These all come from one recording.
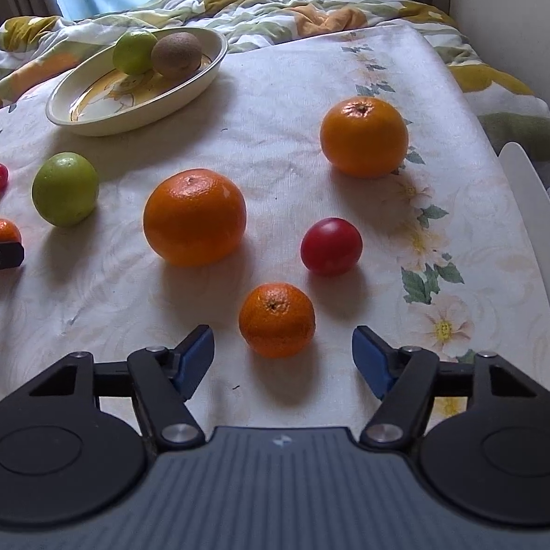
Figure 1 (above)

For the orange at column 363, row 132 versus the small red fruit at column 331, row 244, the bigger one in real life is the orange.
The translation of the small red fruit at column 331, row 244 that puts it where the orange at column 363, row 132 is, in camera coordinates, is 2.3 centimetres to the right, 6.5 centimetres up and 2.0 centimetres forward.
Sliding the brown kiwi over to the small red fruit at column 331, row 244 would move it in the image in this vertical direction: down.
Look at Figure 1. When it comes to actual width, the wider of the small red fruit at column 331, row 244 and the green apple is the green apple.
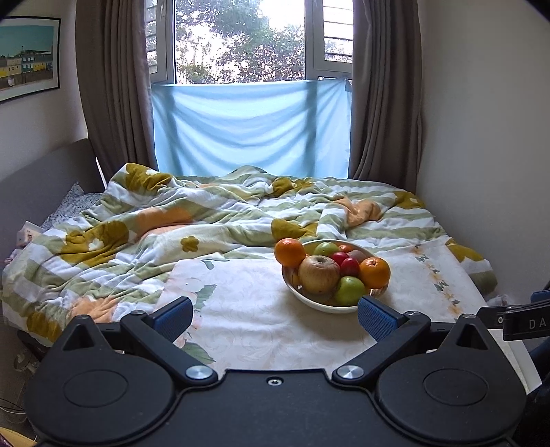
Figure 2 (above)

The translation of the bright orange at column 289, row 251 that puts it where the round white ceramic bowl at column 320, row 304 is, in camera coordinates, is 4.4 centimetres to the right, 7.8 centimetres down and 5.5 centimetres back.
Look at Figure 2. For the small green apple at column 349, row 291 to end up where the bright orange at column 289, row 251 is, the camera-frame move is 9.2 centimetres to the left, 6.0 centimetres up and 4.7 centimetres forward.
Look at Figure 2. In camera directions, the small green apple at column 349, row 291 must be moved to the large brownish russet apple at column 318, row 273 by 4.7 centimetres to the left, 2.7 centimetres up and 1.3 centimetres forward.
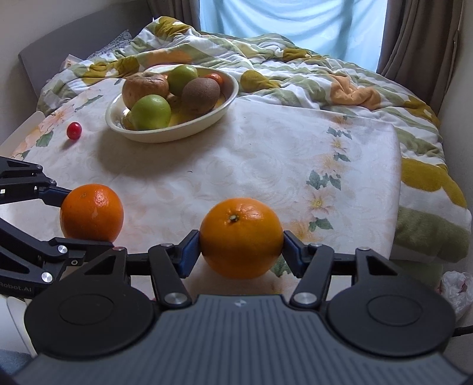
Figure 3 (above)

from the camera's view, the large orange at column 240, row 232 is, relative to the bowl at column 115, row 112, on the right.
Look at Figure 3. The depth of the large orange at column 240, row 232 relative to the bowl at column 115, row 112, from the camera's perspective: closer.
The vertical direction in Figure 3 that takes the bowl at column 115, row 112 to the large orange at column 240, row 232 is down.
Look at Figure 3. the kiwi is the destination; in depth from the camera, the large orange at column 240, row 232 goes farther
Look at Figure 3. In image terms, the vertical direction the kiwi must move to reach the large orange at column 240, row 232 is down.
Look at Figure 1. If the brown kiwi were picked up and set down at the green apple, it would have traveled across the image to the left.
